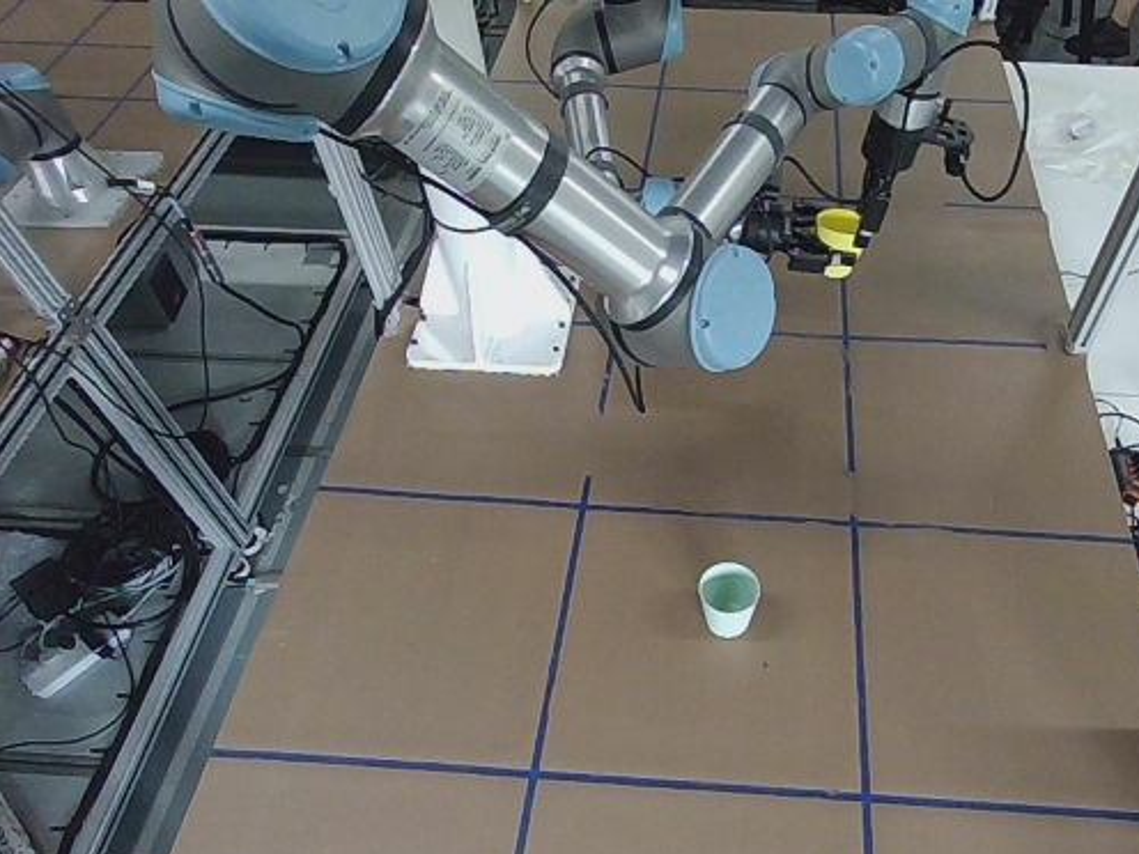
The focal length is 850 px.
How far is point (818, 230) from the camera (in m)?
1.272
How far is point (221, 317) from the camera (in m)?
2.583
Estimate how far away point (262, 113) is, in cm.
64.9
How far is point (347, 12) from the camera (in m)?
0.545
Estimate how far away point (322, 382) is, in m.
2.524
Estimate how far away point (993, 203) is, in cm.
169.4
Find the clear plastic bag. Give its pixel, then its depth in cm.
(1073, 136), 196.1 cm
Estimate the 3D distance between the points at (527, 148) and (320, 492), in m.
0.765
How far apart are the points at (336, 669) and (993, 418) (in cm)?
103.8
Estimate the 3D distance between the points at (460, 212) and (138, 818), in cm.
148.1
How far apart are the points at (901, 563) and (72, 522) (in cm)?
203.9
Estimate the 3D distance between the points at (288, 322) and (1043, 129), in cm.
213.0
